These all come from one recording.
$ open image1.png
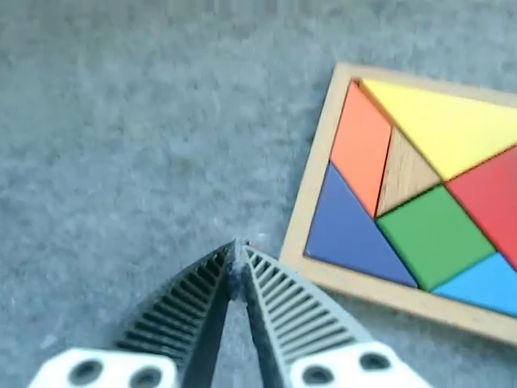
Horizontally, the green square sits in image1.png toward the right.
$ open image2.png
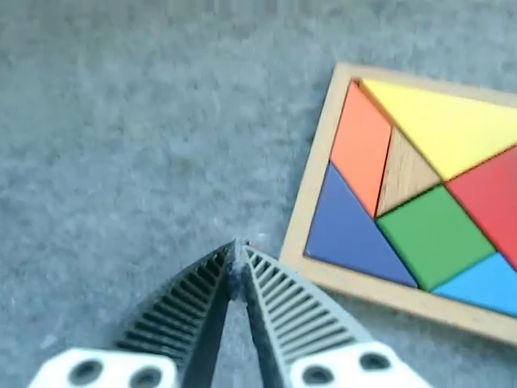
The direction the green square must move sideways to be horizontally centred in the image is left.
